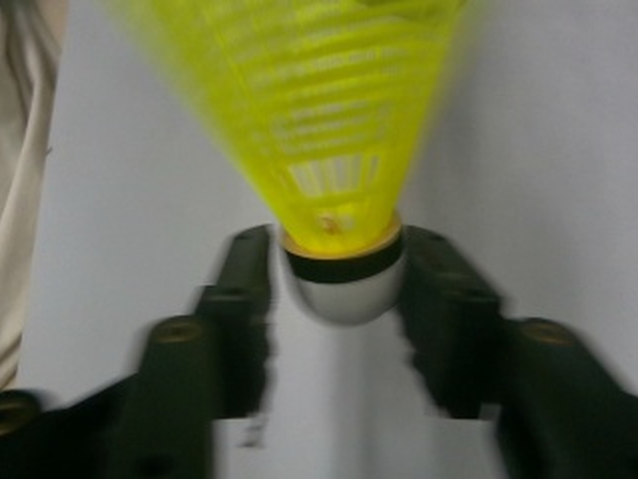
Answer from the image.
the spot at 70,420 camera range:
5.9 cm
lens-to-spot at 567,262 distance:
19.6 cm
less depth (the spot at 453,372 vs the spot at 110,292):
the spot at 453,372
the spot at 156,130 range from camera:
20.1 cm
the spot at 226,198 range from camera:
19.6 cm
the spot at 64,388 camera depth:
17.7 cm
